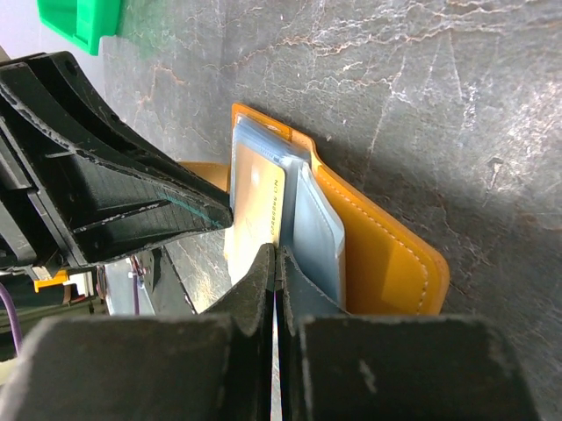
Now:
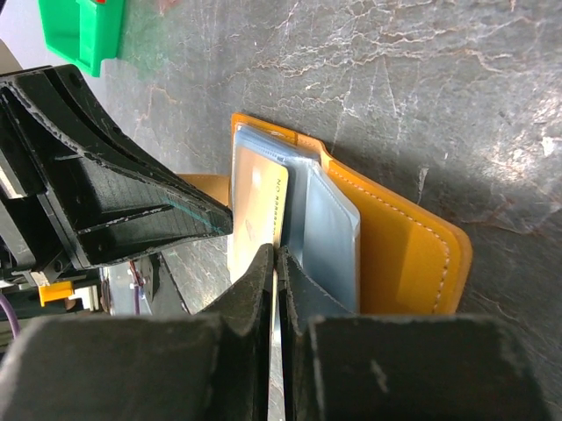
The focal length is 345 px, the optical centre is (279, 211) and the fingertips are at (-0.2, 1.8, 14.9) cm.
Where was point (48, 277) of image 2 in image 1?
[50, 271]
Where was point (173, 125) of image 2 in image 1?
[179, 109]
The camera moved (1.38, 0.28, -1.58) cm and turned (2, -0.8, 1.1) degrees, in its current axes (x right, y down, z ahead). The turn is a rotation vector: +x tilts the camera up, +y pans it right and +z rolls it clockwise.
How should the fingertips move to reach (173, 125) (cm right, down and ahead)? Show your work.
In image 1: (179, 109)
Lens distortion: small, but the parallax is too slight for a reliable depth
Depth ≈ 29.9 cm
Right of the camera = (x − centre x) × depth / focal length = (173 − 279) × 29.9 / 345 = -9.2 cm
Down from the camera = (y − centre y) × depth / focal length = (125 − 211) × 29.9 / 345 = -7.5 cm
From the fingertips = (right, down, depth) − fingertips = (-9.2, -7.5, 29.9) − (-0.2, 1.8, 14.9) = (-9.0, -9.3, 15.0) cm
Would closing now pinch that exact spot? no
